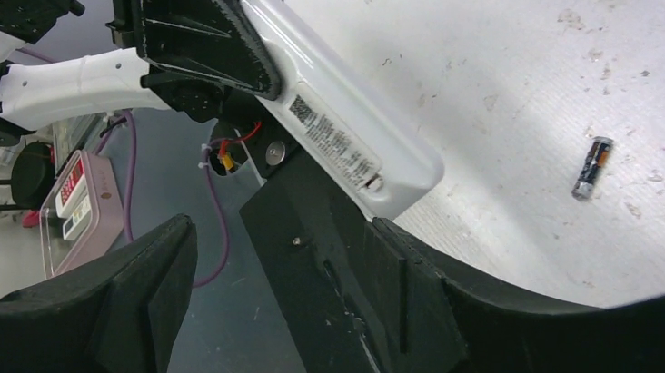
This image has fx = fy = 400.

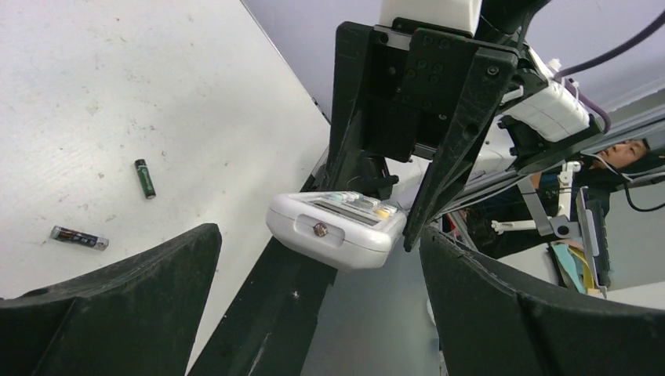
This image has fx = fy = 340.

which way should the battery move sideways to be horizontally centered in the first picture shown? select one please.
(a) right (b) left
(b) left
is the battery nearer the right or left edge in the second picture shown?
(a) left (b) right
(a) left
